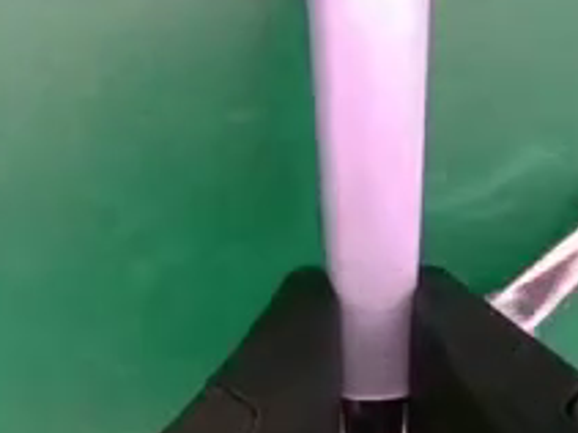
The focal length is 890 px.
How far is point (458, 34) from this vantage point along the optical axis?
12.0 cm

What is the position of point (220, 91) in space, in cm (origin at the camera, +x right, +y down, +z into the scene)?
(-0.9, -1.7, 11.7)

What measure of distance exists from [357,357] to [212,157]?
0.116ft

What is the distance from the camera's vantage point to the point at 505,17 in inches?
4.74

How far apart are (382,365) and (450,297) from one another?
0.48 inches

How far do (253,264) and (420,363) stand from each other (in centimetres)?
3.9

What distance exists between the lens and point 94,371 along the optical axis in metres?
0.121

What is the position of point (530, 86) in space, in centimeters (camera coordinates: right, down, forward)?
(3.3, -1.8, 12.2)

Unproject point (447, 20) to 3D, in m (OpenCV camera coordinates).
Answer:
(0.022, -0.027, 0.120)

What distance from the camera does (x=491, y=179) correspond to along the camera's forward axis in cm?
12.4

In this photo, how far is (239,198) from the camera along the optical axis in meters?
0.120

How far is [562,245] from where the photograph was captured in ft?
0.407

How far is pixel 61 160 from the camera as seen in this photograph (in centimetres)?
11.7

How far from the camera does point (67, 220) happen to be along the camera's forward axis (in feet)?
0.387

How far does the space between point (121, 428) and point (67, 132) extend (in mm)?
41

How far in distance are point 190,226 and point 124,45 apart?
0.026 m

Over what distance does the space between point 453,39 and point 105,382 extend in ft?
0.218

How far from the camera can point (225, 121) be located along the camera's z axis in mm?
118
